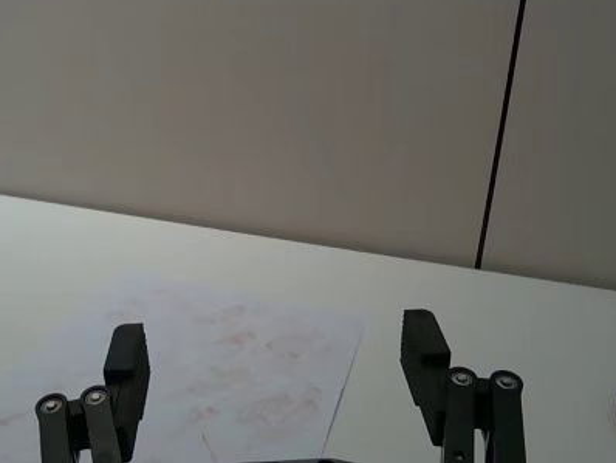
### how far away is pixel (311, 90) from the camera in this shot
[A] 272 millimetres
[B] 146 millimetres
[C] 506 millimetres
C

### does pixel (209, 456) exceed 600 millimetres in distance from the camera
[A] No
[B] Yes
A

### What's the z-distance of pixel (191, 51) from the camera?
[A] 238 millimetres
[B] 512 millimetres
B

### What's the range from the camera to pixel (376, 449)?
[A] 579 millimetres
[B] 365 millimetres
B

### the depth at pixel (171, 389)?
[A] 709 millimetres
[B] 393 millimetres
B

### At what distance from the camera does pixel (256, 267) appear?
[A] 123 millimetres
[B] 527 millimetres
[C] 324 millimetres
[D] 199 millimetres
B

